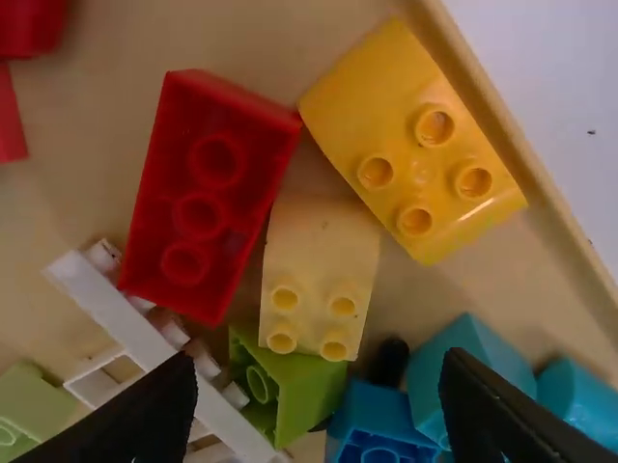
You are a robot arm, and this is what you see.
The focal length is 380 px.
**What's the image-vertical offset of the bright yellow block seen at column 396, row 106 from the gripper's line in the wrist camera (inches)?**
The bright yellow block seen at column 396, row 106 is 2.4 inches up.

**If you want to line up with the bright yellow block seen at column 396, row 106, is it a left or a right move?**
Right, judging by the image.

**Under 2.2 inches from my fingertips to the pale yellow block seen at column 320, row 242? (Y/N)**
Y

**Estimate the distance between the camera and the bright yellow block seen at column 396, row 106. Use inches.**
Its depth is about 3.4 inches.

